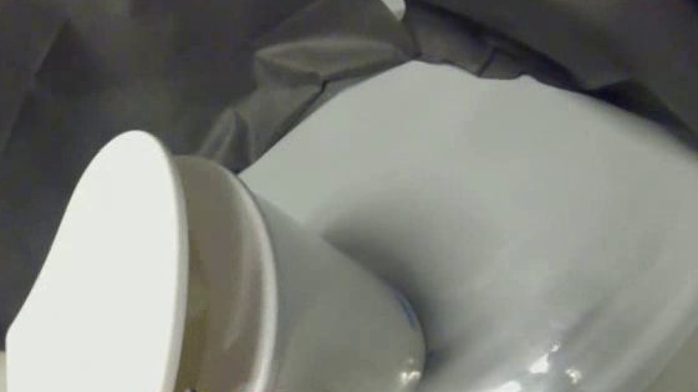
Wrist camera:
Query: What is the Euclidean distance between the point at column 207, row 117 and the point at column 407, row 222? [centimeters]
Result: 59
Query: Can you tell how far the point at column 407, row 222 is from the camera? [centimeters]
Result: 70
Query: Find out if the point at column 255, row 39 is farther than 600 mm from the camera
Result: yes
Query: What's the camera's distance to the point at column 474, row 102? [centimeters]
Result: 73
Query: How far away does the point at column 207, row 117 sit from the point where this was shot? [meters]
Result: 0.96
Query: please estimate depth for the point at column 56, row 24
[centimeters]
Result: 60
